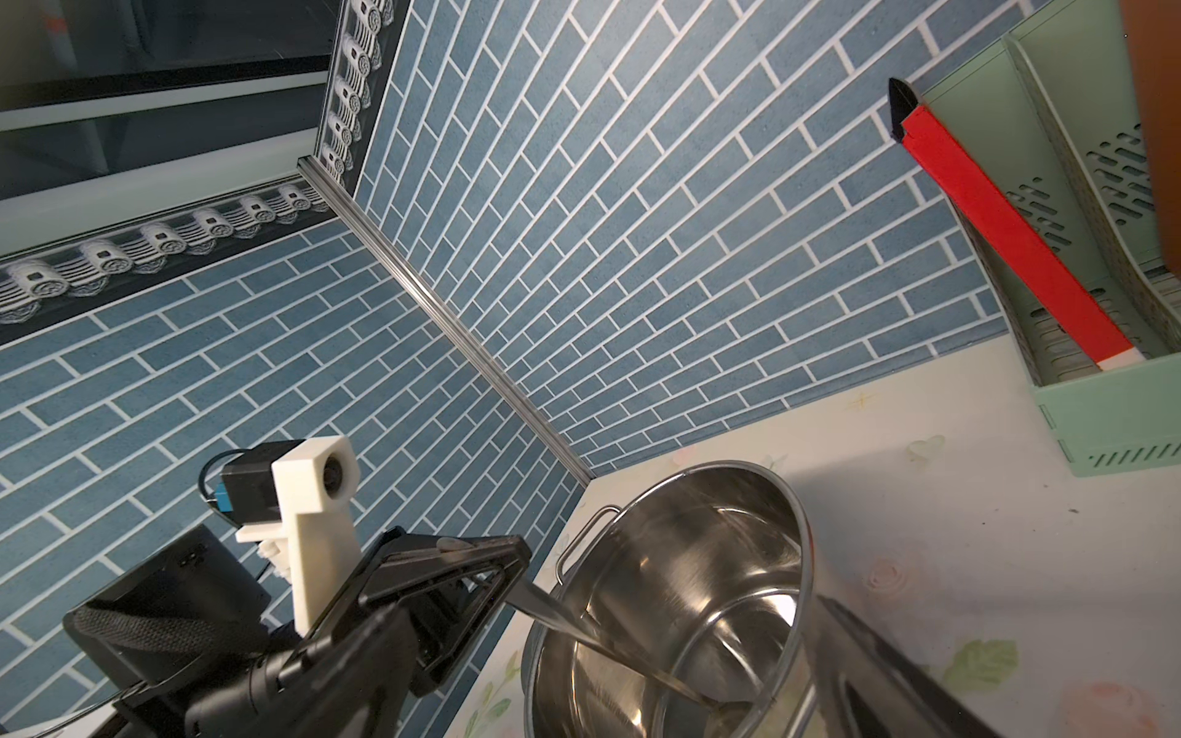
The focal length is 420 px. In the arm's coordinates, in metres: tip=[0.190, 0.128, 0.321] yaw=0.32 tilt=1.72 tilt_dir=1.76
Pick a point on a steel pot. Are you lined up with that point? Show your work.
Steel pot: at (691, 577)
Going straight down, the gripper lands: below the picture
Error right in the picture ≈ -0.075 m
Error up in the picture ≈ 0.314 m
Picture right, in the arm's axes = (cos(yaw), sin(yaw)) = (cos(0.32), sin(0.32)) = (0.949, 0.315)
Picture up, in the arm's axes = (-sin(yaw), cos(yaw)) = (-0.315, 0.949)
Move = error right · picture right + error up · picture up = -0.075 · (0.949, 0.315) + 0.314 · (-0.315, 0.949) = (-0.170, 0.274) m
Target = tip + move = (0.190, 0.128) + (-0.170, 0.274) = (0.020, 0.402) m
Length of the move = √((-0.170)² + 0.274²) = 0.322 m
Lined up (within 0.02 m)? 0.322 ≥ 0.02, so no
